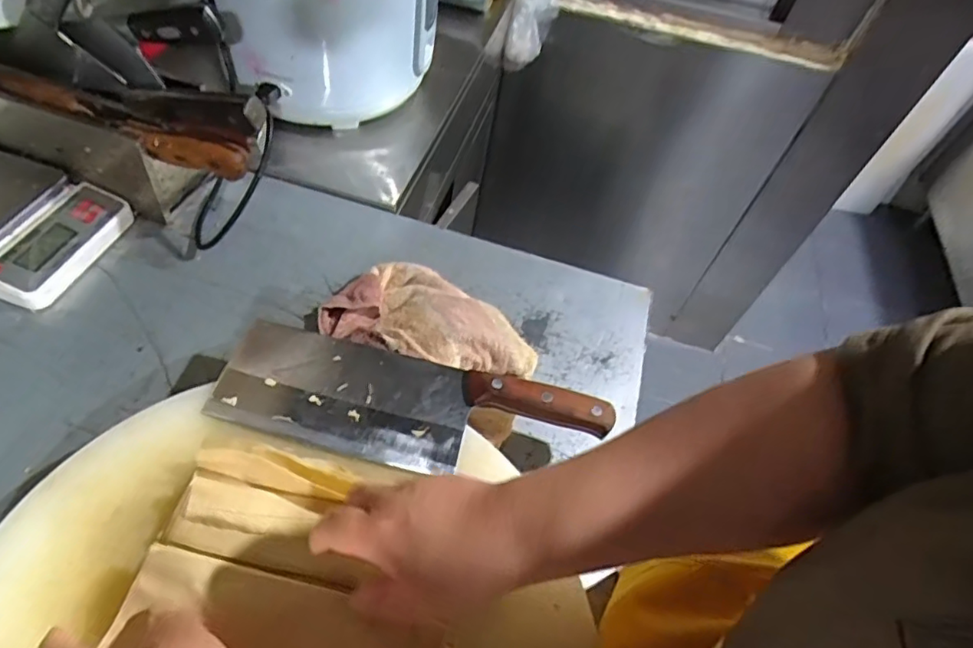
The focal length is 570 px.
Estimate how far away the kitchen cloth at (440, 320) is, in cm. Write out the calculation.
Endpoints: (318, 306), (537, 361)
Actual span ≈ 22.5 cm
Span in pixels = √((537 - 318)² + (361 - 306)²) = 226 px
Depth = focal length · actual span / span in pixels = 570 · 22.5 / 226 = 56.7 cm
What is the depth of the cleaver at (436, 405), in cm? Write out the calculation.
Endpoints: (231, 356), (602, 438)
Actual span ≈ 31.3 cm
Span in pixels = √((602 - 231)² + (438 - 356)²) = 380 px
Depth = focal length · actual span / span in pixels = 570 · 31.3 / 380 = 47.0 cm
